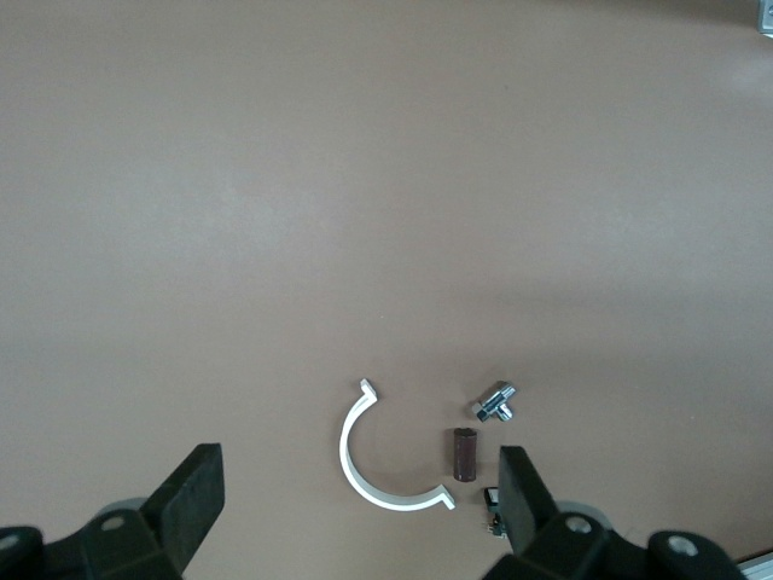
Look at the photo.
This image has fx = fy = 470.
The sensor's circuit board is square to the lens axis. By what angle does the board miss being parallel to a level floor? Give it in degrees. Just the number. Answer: 5
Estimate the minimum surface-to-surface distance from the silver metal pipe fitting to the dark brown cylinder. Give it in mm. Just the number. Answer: 15
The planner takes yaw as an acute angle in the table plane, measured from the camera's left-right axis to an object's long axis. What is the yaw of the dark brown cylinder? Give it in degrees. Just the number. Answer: 87
